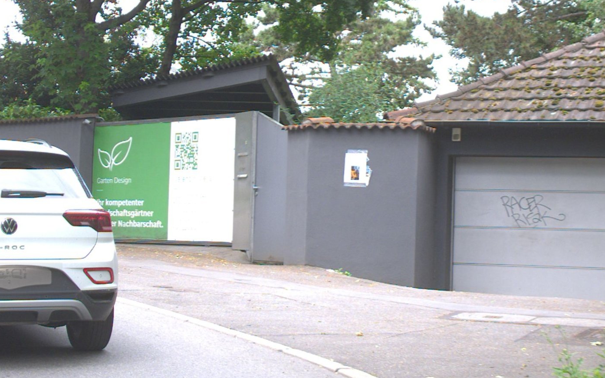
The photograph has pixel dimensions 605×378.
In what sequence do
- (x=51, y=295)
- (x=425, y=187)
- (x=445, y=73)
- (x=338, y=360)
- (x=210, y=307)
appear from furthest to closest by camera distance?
(x=445, y=73), (x=425, y=187), (x=210, y=307), (x=338, y=360), (x=51, y=295)

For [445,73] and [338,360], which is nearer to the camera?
[338,360]

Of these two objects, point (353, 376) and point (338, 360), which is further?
point (338, 360)

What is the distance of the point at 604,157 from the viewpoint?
1950 centimetres

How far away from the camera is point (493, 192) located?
20312 millimetres

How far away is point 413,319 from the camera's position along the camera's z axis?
556 inches

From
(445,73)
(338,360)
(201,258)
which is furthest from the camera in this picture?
(445,73)

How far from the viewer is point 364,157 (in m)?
19.6

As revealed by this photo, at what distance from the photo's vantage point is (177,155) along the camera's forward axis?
2332cm

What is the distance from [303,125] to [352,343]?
11.7m

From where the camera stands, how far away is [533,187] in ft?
66.0

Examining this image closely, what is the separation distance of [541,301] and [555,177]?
3870mm

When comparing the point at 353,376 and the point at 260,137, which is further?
the point at 260,137

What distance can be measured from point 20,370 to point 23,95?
22.3 metres

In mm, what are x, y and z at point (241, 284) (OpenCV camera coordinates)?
(-696, 1082, 16886)

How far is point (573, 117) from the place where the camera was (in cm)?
1939

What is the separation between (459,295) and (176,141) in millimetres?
7658

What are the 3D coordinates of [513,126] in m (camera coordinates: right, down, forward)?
(2.75, -0.80, 19.45)

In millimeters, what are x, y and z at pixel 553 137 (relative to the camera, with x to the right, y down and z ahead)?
(3309, -675, 19715)

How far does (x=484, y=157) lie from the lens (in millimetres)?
20068

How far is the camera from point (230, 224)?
22.3 m

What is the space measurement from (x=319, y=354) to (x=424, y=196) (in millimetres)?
8345

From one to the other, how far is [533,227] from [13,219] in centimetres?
1170
